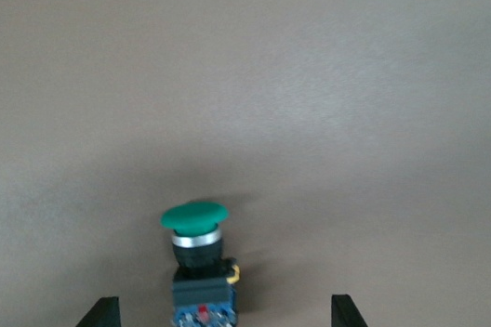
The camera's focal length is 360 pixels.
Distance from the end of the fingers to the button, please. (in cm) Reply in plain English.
About 4.3 cm straight-line.
